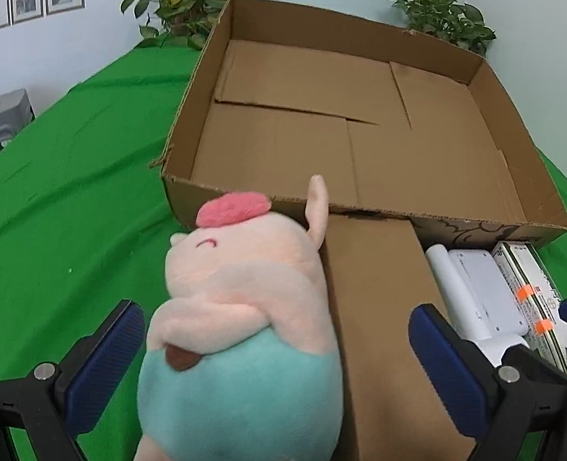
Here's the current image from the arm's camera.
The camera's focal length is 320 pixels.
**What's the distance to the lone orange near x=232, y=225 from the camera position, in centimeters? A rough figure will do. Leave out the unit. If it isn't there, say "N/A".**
N/A

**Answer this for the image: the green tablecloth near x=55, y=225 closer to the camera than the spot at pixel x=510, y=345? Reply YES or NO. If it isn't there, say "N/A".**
NO

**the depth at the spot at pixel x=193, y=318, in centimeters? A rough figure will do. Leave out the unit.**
12

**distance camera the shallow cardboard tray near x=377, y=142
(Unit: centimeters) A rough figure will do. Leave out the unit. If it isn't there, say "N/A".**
37

